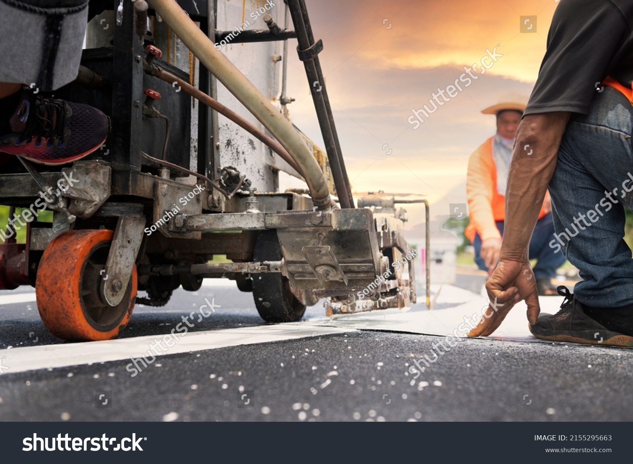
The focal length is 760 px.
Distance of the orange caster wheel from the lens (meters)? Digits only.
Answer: 1.56
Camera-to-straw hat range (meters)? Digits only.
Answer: 4.23
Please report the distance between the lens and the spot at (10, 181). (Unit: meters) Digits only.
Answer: 1.66
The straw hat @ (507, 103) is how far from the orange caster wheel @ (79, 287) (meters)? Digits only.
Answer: 3.21
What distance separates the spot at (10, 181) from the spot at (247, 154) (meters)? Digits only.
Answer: 0.75
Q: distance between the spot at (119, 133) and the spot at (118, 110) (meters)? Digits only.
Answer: 0.05
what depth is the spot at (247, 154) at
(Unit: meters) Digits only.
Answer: 2.23
